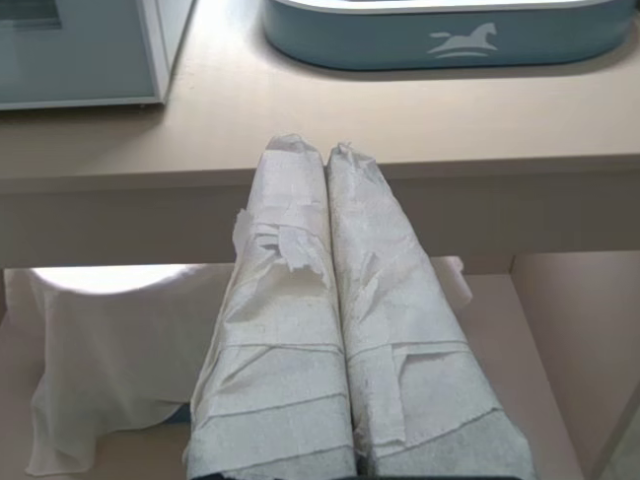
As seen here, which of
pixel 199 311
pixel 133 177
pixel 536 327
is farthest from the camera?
pixel 536 327

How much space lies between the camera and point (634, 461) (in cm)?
125.1

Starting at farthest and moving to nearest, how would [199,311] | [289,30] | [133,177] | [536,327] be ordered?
[536,327] > [199,311] > [289,30] > [133,177]

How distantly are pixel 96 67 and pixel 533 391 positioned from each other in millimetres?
706

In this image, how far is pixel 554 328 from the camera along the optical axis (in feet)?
2.88

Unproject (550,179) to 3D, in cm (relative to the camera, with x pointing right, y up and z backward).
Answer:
(16.2, 4.3, -46.9)

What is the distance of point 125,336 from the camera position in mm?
732

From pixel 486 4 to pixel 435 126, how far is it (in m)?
0.11

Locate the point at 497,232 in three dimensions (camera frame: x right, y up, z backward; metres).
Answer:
(0.134, 0.007, -0.504)

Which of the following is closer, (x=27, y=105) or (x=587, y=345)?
(x=27, y=105)

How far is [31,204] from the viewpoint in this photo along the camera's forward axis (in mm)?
464

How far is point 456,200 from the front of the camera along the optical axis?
18.75 inches

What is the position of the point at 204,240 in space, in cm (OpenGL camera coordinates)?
(-9.0, -0.1, -49.6)

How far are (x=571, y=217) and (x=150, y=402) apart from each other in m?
0.54

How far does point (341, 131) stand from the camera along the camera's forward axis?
18.84 inches

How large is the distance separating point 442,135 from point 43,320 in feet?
1.73

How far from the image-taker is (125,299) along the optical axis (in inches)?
27.88

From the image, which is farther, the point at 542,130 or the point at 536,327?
the point at 536,327

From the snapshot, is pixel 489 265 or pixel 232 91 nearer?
pixel 232 91

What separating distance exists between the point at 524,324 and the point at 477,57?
54.3 cm

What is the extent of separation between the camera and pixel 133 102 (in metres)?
0.49

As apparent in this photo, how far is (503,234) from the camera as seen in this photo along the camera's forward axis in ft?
1.66

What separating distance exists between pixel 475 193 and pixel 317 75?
17.2cm
